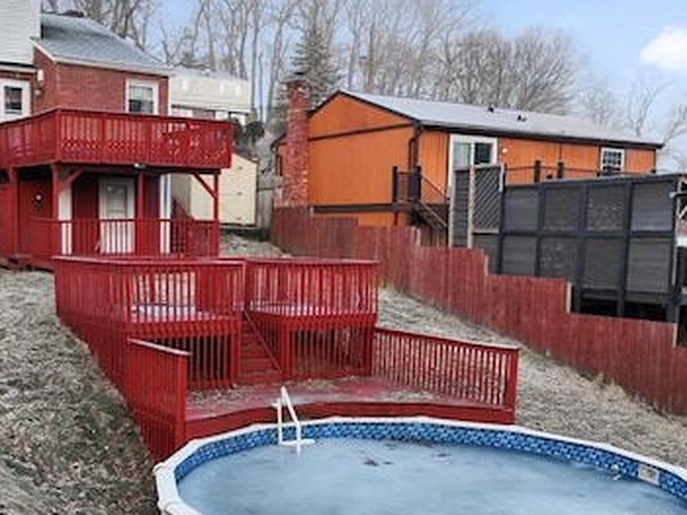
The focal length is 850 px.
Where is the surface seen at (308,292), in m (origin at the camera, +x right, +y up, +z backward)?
(-0.49, -0.49, -11.73)

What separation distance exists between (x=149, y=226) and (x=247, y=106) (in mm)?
34511

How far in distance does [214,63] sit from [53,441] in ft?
167

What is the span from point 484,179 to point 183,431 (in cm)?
1520

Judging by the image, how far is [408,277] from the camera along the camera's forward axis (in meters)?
20.4

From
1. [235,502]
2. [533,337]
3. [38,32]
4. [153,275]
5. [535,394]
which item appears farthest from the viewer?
[38,32]

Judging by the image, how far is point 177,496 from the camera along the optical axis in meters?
7.00

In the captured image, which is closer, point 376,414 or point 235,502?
point 235,502

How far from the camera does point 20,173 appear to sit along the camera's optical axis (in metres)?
18.7

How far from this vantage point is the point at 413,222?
25.5m

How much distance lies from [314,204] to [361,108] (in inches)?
146

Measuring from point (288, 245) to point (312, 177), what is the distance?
488 centimetres

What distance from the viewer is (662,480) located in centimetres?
887

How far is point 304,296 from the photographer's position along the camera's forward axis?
38.5 feet

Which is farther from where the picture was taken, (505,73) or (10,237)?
(505,73)

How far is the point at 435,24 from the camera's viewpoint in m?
62.3

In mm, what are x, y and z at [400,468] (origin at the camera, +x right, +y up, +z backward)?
(591, -2219, -8909)

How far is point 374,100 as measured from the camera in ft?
89.3

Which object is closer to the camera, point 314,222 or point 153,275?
point 153,275

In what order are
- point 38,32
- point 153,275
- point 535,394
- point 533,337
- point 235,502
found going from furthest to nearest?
1. point 38,32
2. point 533,337
3. point 535,394
4. point 153,275
5. point 235,502

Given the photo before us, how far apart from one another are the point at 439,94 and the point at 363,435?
2125 inches

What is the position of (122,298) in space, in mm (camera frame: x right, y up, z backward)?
(-2720, -499, -10244)

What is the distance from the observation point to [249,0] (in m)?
57.8
